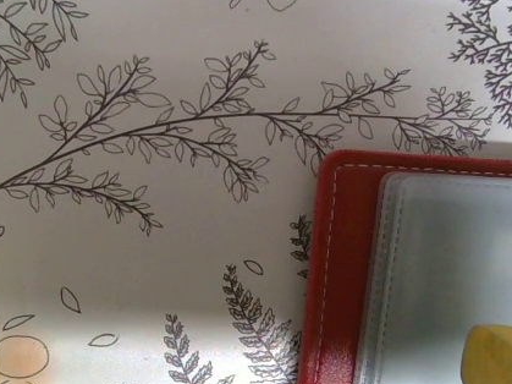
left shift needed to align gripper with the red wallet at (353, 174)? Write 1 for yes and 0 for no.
0
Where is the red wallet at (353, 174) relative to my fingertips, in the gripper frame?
right 2.7 cm / up 2.7 cm / forward 2.5 cm
